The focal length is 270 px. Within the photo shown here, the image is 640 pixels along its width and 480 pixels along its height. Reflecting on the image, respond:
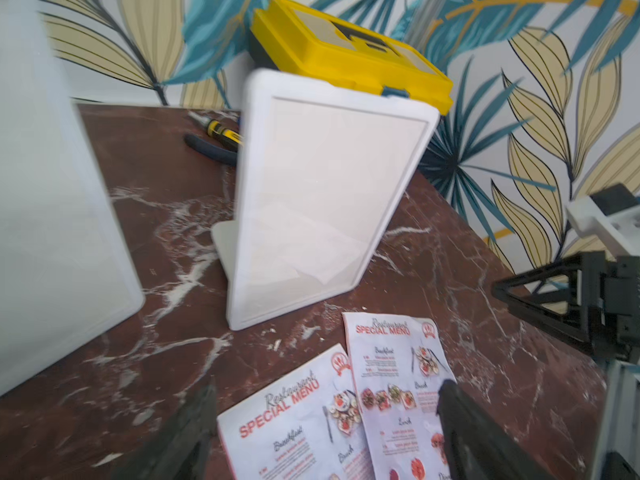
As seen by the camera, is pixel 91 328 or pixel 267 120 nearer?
pixel 267 120

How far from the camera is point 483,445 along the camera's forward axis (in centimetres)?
6.6

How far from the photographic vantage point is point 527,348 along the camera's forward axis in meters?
0.422

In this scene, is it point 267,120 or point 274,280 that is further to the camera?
point 274,280

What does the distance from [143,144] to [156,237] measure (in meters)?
0.152

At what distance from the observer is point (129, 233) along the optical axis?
0.970ft

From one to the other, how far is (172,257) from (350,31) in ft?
1.380

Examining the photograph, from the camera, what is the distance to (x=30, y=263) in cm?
17.1

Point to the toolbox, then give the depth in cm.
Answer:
[351, 54], 35.5 cm

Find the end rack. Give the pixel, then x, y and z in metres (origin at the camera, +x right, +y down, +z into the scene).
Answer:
(318, 199), at (-0.001, -0.031, 0.218)

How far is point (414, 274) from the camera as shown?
426 mm

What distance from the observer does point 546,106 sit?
0.488 m

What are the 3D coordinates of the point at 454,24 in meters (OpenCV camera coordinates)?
(0.297, -0.445, 0.580)

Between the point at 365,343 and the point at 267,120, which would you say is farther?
the point at 365,343

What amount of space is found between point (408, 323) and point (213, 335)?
0.804 feet

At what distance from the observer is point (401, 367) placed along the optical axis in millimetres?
321

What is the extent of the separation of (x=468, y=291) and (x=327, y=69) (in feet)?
1.282

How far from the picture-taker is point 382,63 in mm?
392

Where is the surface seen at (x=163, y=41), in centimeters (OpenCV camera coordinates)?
(-23.4, -27.9, 40.9)
